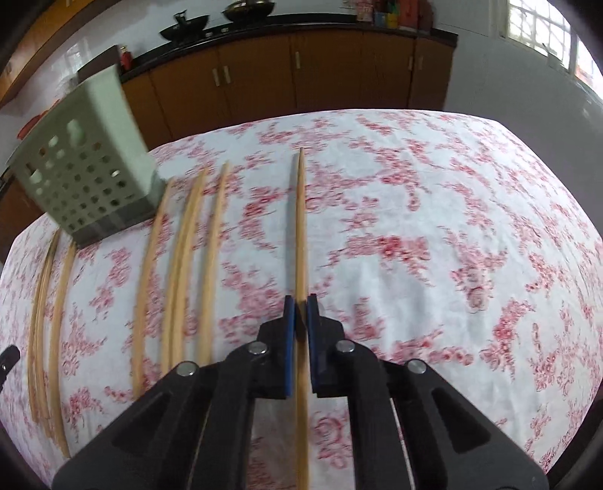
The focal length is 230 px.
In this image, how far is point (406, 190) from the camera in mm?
184

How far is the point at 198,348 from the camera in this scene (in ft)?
0.384

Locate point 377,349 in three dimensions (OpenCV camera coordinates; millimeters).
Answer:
(41, 56, 112)

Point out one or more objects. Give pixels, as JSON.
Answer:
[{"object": "green perforated holder", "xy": [87, 170]}]

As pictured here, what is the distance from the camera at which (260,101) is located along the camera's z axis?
3.633 feet

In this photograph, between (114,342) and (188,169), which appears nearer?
(114,342)

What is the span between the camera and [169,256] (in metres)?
0.157

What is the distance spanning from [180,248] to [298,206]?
9.6cm

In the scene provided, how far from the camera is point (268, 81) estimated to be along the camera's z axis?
1.019 meters

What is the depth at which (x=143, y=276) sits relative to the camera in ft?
0.478

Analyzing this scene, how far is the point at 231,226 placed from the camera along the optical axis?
17.0 cm

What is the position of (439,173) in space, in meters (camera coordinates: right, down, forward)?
(0.143, -0.075, 0.199)

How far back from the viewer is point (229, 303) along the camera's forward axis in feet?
0.440

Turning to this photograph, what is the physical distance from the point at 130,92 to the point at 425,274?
1.461 metres

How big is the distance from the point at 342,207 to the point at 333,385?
13.6 centimetres

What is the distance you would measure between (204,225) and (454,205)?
215 millimetres

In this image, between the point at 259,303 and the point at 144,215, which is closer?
the point at 259,303

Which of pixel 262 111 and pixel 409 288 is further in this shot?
pixel 262 111
